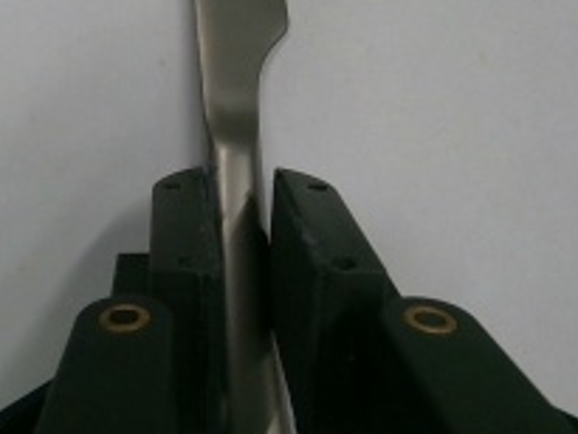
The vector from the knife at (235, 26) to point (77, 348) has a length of 8.5 centimeters.
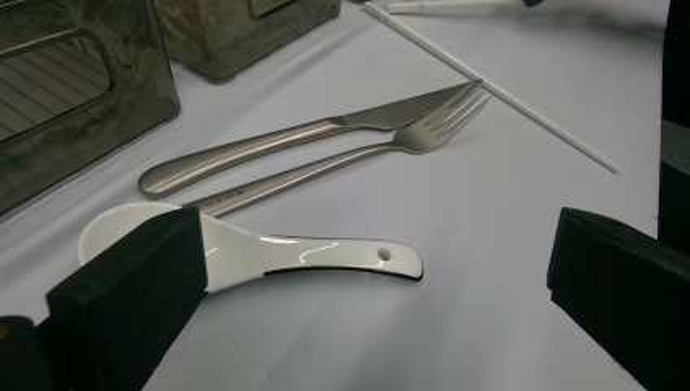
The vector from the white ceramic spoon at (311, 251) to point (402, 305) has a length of 4.5 centimeters.
